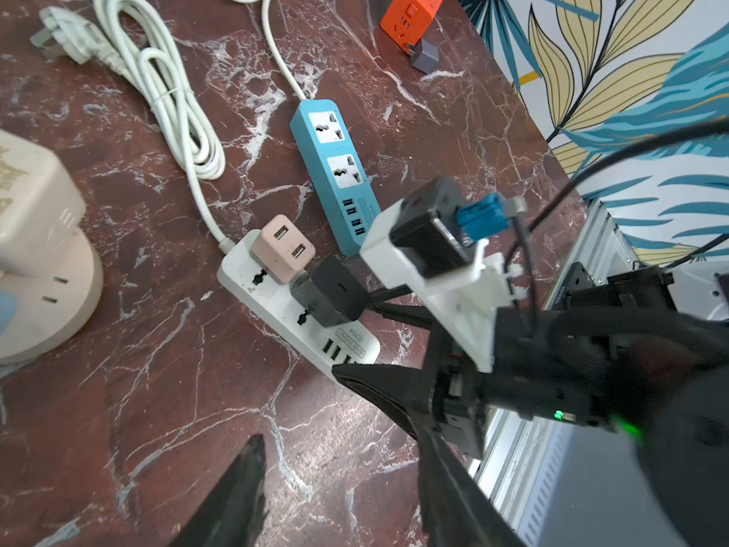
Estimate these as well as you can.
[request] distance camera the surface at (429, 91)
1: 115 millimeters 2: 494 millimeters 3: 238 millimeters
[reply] 2: 494 millimeters
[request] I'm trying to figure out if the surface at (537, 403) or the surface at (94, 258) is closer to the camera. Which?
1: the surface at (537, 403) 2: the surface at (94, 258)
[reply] 1: the surface at (537, 403)
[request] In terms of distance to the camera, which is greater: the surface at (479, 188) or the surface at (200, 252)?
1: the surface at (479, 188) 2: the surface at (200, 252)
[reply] 1: the surface at (479, 188)
